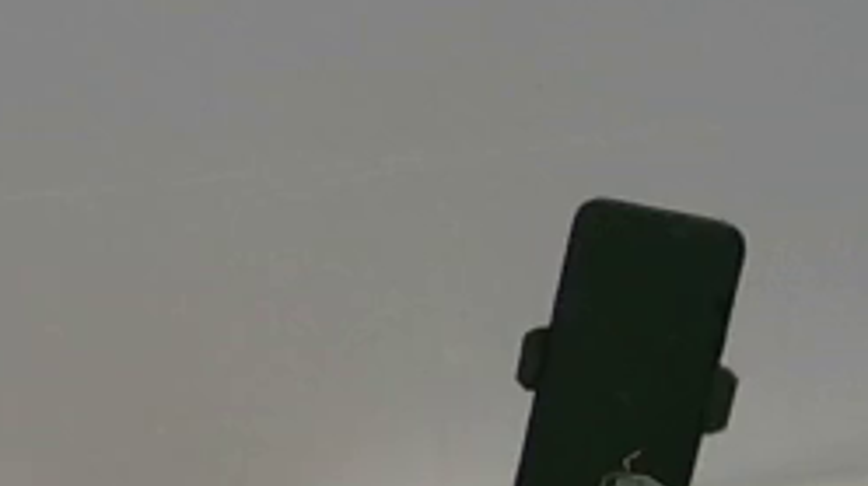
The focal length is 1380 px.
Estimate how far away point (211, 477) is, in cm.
79.8
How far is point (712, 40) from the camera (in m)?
0.72
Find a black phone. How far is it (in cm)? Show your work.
Position in the image: (624, 372)
Edge pixels: (521, 366), (734, 384)
Span in pixels = sqrt((734 - 521)^2 + (384 - 366)^2) = 214 px
Actual span ≈ 8.6 cm
Distance = focal length * actual span / span in pixels = 1380 * 8.6 / 214 = 55.5 cm
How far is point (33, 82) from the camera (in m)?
0.69
